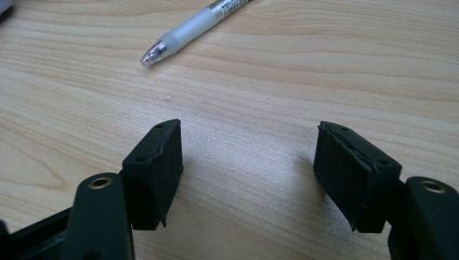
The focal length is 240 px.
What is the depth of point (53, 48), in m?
0.143
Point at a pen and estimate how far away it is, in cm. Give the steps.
Position in the image: (189, 29)
Edges: (187, 20), (198, 35)
Apparent size = sqrt((198 - 187)^2 + (35 - 20)^2) = 19 px
Actual size: about 1.1 cm
Depth = focal length * actual size / apparent size = 240 * 1.1 / 19 = 13.9 cm
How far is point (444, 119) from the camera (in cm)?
12.1
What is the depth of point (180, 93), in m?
0.127
